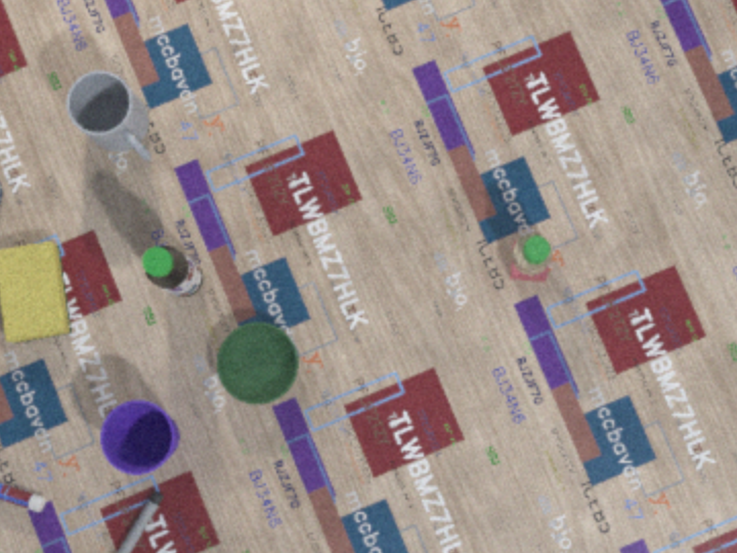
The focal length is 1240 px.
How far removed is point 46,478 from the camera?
4.678 feet

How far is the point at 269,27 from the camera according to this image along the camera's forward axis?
147.8 centimetres

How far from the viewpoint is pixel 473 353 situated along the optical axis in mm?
1418

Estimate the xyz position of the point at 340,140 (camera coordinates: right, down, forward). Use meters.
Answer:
(-0.032, -0.158, 1.457)

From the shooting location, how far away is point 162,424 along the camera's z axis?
1422 millimetres

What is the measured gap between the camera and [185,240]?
1451mm

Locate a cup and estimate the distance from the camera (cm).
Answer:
(138, 437), 142.2 cm

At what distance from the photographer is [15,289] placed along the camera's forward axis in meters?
1.43

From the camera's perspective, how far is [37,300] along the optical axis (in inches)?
56.00

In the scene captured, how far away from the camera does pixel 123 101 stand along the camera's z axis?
1471 millimetres

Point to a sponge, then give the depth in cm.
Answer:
(31, 291), 142.4 cm
